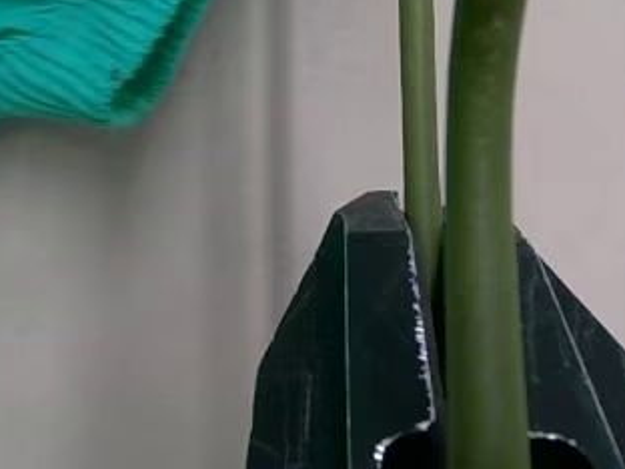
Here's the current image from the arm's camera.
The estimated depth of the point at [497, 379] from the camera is 6.1 centimetres.
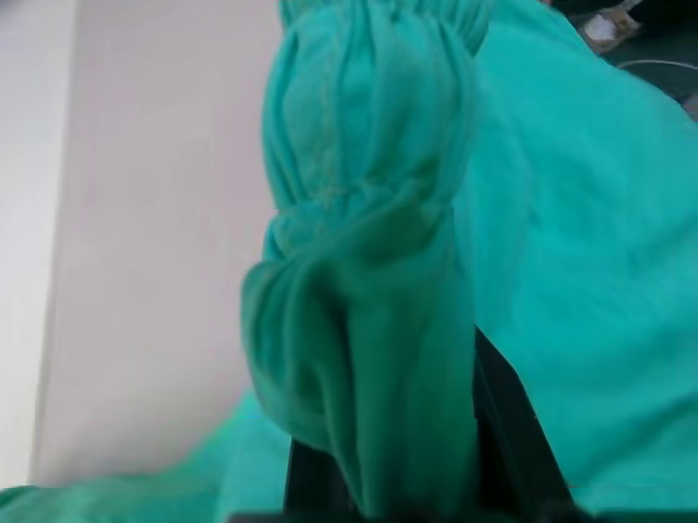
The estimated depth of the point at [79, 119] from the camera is 34.7 centimetres.
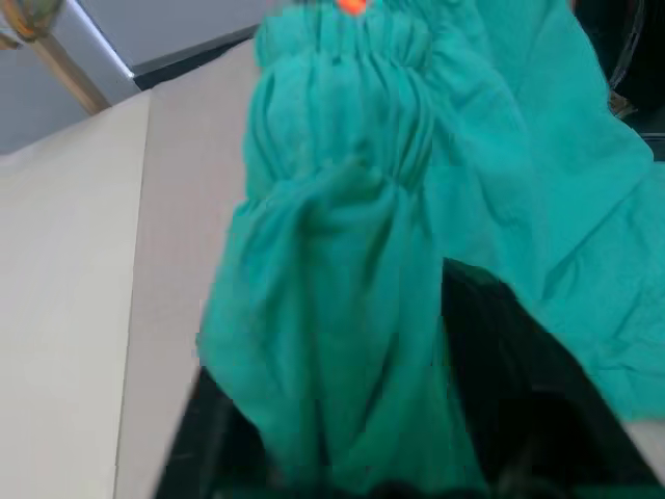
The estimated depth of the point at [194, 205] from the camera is 38.6 centimetres.
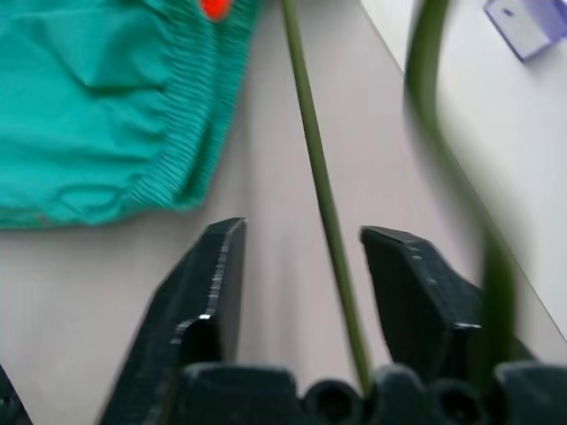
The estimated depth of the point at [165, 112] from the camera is 16.9 centimetres.
